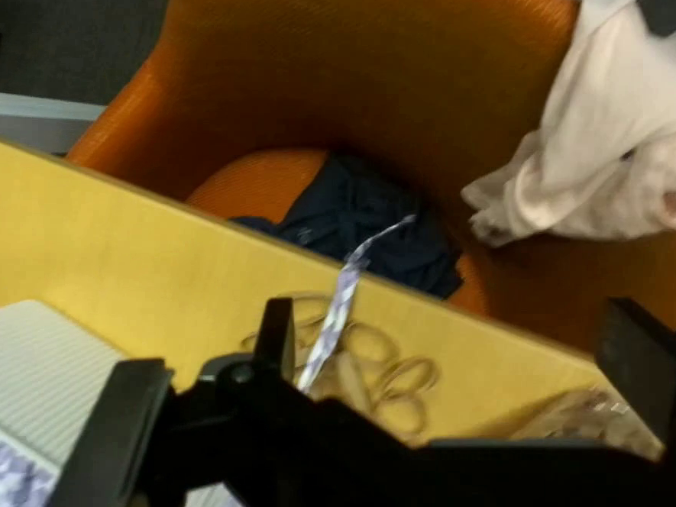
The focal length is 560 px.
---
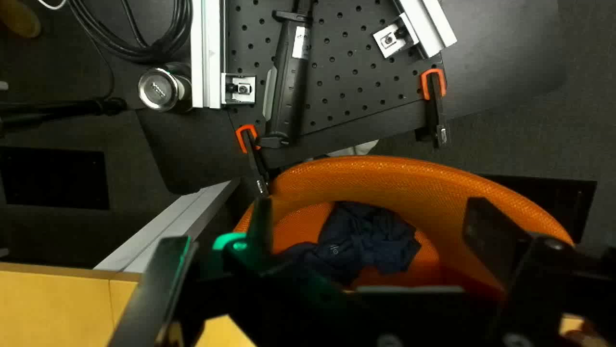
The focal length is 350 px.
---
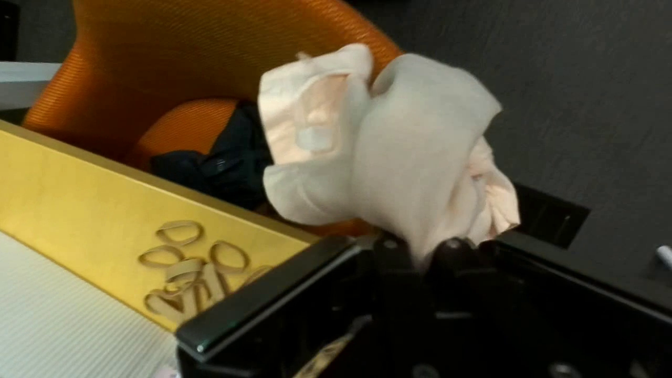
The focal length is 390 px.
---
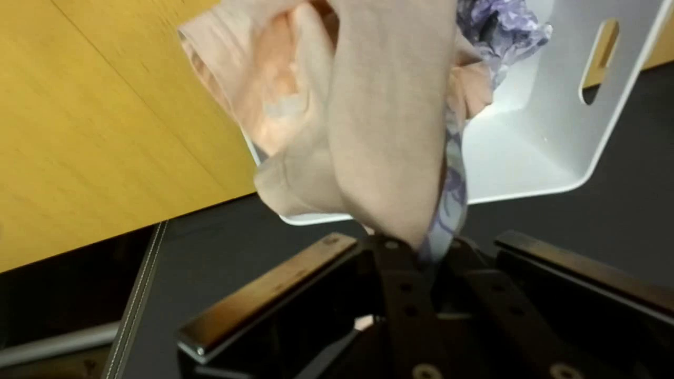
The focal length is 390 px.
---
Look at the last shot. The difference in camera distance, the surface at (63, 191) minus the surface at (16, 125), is 11 centimeters.
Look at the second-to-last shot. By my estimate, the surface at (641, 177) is 112 centimeters from the camera.
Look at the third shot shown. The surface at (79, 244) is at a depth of 47 centimeters.
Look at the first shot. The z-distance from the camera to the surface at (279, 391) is 11 centimeters.
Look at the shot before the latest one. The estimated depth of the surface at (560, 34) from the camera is 105 centimeters.
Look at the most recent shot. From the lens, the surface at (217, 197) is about 71 centimeters away.
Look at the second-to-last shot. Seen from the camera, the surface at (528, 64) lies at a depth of 108 centimeters.
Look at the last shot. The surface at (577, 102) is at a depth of 47 centimeters.
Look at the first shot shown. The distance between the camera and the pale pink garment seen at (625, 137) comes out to 36 centimeters.
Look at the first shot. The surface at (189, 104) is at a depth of 58 centimeters.
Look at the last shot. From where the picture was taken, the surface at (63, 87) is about 54 centimeters away.
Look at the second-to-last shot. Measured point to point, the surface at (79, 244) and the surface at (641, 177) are 137 centimeters apart.
